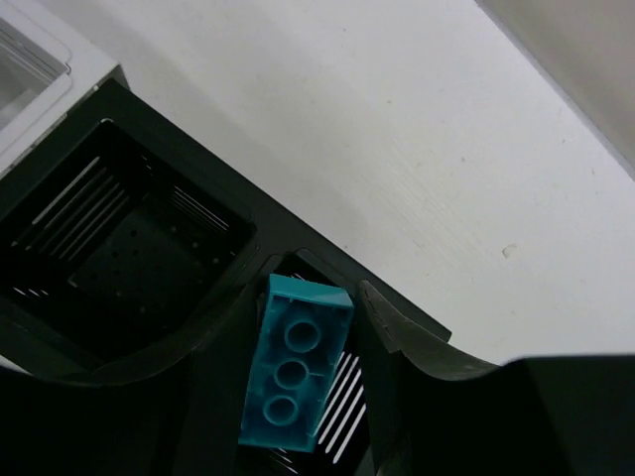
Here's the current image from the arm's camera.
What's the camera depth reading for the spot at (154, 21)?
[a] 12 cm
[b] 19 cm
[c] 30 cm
[c] 30 cm
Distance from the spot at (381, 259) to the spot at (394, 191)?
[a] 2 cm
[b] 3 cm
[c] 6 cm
[c] 6 cm
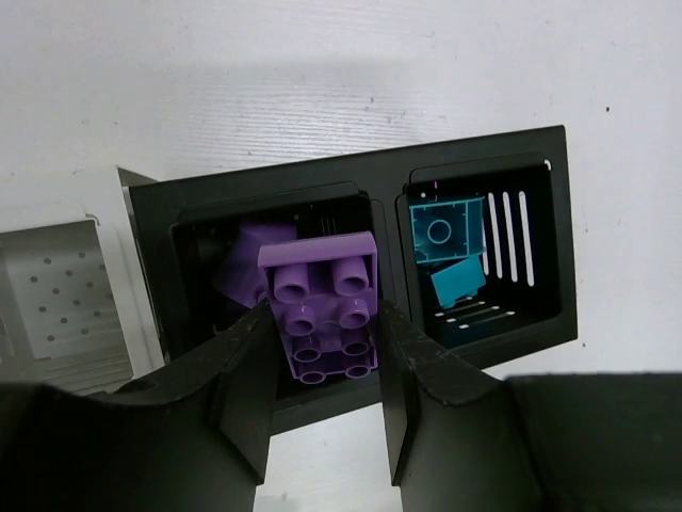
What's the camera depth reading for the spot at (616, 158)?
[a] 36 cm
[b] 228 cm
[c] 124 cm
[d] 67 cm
[a] 36 cm
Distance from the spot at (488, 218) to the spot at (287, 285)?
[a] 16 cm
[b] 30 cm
[a] 16 cm
